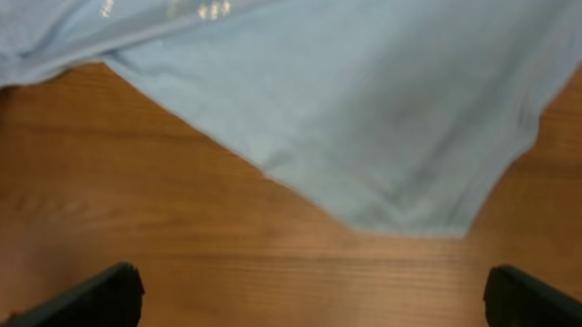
Need the closer of pixel (x=538, y=126) and pixel (x=102, y=231) to the camera.
(A) pixel (x=538, y=126)
(B) pixel (x=102, y=231)
Answer: (A) pixel (x=538, y=126)
Estimate the camera's range to pixel (x=60, y=318).
(A) 273mm
(B) 69mm
(C) 137mm
(D) 35mm
Answer: (B) 69mm
Is pixel (x=537, y=269) less than 100mm from the camera?
(A) No
(B) Yes
Answer: (A) No
Identify the one closer to the camera: pixel (x=543, y=179) or pixel (x=65, y=82).
(A) pixel (x=543, y=179)
(B) pixel (x=65, y=82)
Answer: (A) pixel (x=543, y=179)
What is the depth value of pixel (x=354, y=170)?
(A) 300mm
(B) 90mm
(C) 164mm
Answer: (A) 300mm
Between pixel (x=354, y=170) and pixel (x=60, y=318), what's the distance?
(A) 420mm
(B) 250mm
(C) 706mm
(D) 1187mm
Answer: (B) 250mm
